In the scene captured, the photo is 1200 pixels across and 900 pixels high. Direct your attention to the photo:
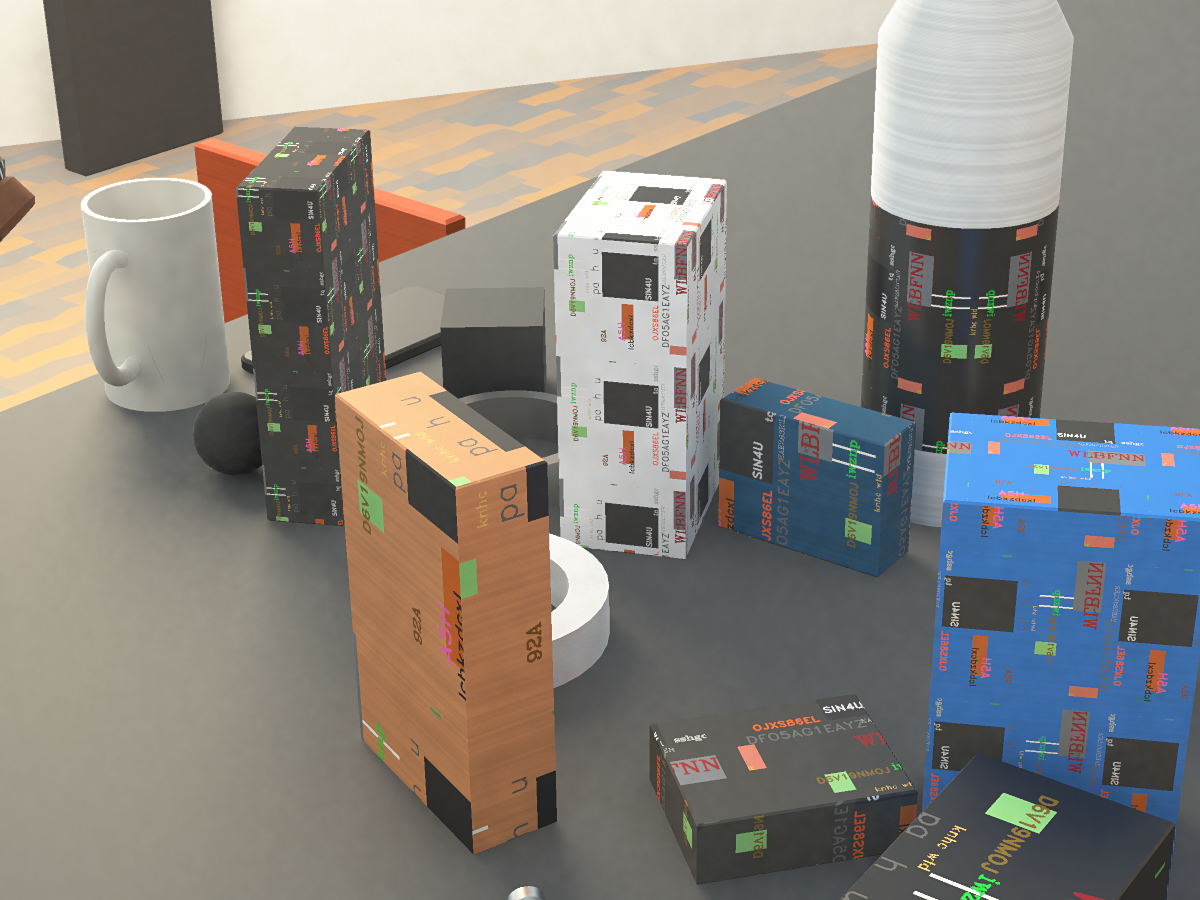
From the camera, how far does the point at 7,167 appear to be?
4.00 meters

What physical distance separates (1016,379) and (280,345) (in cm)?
34.9

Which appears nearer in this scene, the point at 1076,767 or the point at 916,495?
the point at 1076,767

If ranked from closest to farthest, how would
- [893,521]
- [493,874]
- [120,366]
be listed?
1. [493,874]
2. [893,521]
3. [120,366]

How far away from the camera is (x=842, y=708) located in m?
0.84

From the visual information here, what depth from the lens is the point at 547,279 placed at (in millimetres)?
1320

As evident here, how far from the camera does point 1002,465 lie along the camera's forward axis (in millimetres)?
730

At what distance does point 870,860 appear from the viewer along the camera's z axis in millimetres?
794

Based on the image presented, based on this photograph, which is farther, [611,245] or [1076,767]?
[611,245]

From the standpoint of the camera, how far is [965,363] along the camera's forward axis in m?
0.99

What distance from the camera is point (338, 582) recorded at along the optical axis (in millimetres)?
985

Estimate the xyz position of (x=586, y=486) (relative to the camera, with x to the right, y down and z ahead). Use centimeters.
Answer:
(-0.6, 1.7, 99.5)

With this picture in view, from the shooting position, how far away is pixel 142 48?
12.964 feet

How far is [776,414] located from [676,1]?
3611 mm

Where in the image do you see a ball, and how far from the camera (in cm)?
[229,434], 105.9 cm

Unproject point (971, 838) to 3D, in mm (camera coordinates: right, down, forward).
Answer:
(121, 127, 687)

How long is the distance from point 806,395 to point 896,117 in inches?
5.43

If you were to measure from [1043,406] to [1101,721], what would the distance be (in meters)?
0.43
